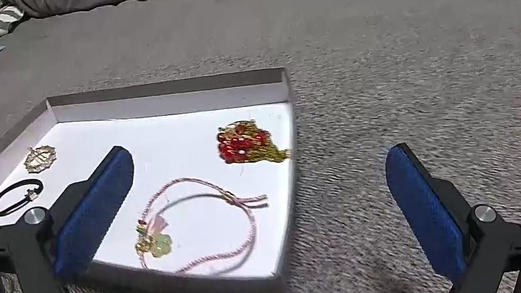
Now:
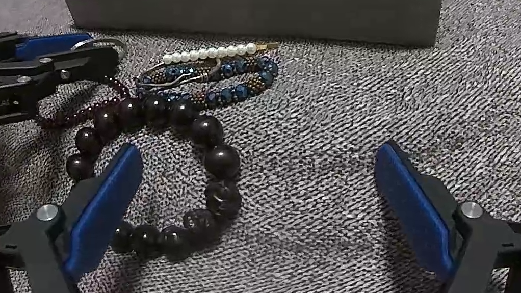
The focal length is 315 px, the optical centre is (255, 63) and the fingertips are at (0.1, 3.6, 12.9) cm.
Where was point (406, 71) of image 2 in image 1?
out of view
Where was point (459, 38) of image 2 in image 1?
[318, 292]
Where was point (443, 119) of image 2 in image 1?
out of view
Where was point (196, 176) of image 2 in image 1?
out of view
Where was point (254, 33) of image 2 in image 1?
[102, 288]
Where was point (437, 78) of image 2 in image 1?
out of view
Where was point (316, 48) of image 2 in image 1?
out of view
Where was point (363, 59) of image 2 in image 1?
out of view
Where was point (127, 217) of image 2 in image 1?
out of view
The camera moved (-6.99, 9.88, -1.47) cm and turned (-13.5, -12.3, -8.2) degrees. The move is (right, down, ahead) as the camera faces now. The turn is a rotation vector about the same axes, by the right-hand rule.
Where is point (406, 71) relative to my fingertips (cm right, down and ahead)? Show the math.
Same point in image 1: out of view, so can't triangulate
Depth ≈ 13.9 cm
Right of the camera ≈ 7.2 cm
Down from the camera ≈ 0.4 cm
From the fingertips = (right, down, depth) − fingertips = (7.2, 0.4, 13.9) − (0.1, 3.6, 12.9) = (7.1, -3.2, 1.0) cm
Between the fingers? no
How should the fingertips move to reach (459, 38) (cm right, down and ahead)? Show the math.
Same point in image 1: (318, 292)
Lens distortion: too large to triangulate
Depth ≈ 15.0 cm
Right of the camera ≈ 11.5 cm
Down from the camera ≈ -1.4 cm
From the fingertips = (right, down, depth) − fingertips = (11.5, -1.4, 15.0) − (0.1, 3.6, 12.9) = (11.4, -5.0, 2.1) cm
Between the fingers? no
